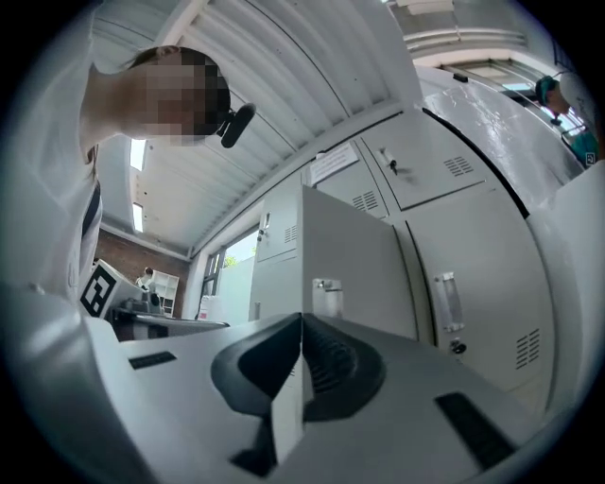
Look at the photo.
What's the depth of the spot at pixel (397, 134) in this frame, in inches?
It's roughly 15.2 in from the lens.
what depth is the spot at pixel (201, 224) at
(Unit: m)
Around 2.834 m.
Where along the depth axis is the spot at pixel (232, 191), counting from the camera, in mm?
2118 mm or so.
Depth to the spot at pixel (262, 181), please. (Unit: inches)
74.9 in or so.
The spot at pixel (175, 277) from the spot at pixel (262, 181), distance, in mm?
I'd say 4015 mm.
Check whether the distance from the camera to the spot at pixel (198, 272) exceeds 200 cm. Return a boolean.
True
